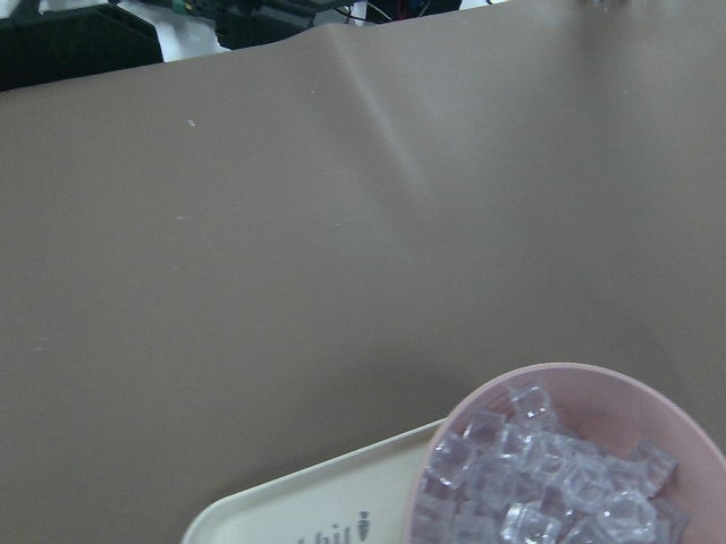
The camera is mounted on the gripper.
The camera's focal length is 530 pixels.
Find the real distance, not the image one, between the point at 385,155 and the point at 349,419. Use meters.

0.238

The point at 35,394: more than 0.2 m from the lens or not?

Yes

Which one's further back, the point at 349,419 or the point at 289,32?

point at 289,32

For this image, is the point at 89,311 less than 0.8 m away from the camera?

Yes

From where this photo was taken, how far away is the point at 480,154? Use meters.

0.498

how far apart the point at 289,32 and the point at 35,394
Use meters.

0.406

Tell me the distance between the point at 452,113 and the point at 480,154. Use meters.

0.053

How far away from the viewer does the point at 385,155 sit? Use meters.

0.480

